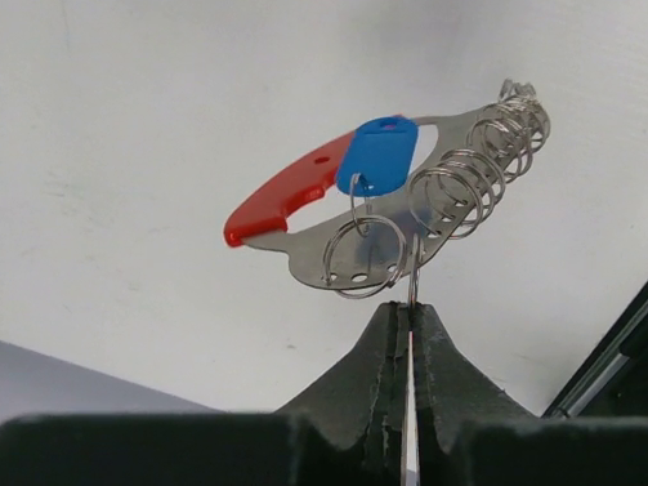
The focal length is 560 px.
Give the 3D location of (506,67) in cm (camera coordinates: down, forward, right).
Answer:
(-10.4, 32.0, 10.9)

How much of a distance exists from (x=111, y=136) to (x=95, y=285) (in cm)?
19.3

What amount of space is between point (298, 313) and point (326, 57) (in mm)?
254

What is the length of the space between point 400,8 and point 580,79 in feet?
0.373

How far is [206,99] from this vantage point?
0.406 m

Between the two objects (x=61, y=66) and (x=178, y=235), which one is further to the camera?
(x=178, y=235)

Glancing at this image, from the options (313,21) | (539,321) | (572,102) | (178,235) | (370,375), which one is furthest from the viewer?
(178,235)

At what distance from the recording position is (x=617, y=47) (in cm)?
29.0

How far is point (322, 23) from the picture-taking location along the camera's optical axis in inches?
13.47

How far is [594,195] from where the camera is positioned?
355mm

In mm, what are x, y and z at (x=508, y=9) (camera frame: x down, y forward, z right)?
(-130, 299, 103)

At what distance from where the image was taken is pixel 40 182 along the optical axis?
1.691 feet

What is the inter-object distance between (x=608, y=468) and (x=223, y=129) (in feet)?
1.345

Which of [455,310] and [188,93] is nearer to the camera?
[188,93]

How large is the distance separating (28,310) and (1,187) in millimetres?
177

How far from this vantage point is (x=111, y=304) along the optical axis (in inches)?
23.86

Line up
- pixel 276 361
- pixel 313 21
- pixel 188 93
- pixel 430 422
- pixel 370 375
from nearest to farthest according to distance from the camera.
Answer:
pixel 430 422
pixel 370 375
pixel 313 21
pixel 188 93
pixel 276 361

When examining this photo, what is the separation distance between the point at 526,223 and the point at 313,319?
0.738 ft

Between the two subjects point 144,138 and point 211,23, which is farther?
point 144,138

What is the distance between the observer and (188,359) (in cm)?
63.2

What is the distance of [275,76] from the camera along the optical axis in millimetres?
376

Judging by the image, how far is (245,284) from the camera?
1.721 ft

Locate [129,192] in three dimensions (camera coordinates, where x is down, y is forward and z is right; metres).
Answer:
(-0.041, 0.491, -0.156)
